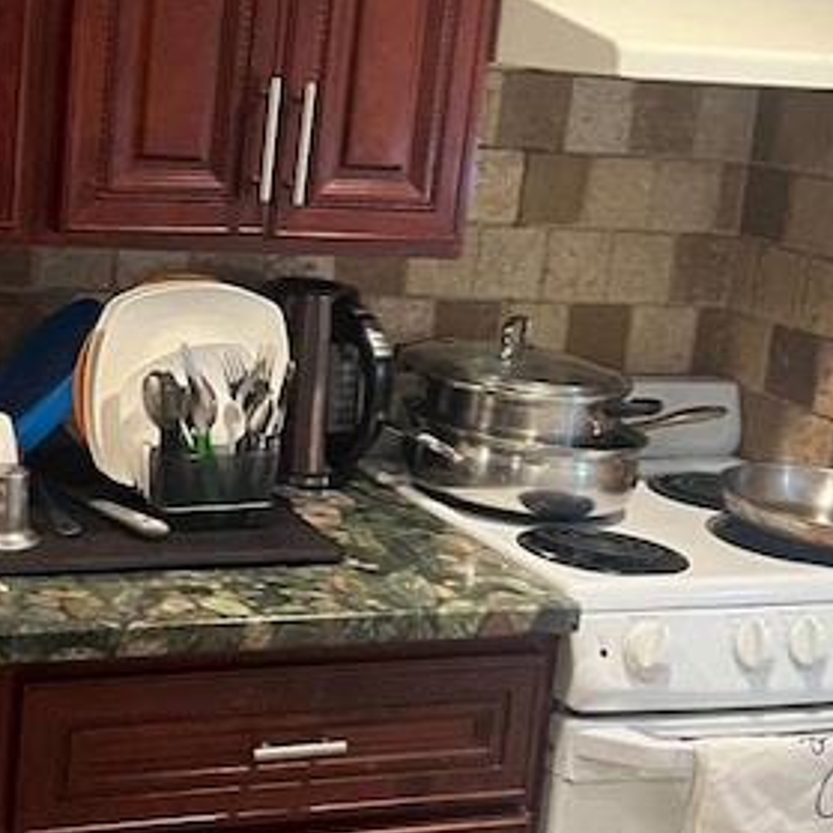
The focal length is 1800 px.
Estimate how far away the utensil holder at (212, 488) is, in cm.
227.9
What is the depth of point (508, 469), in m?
2.537
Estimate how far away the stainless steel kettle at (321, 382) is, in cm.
253.5
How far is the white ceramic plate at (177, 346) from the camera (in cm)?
235.2
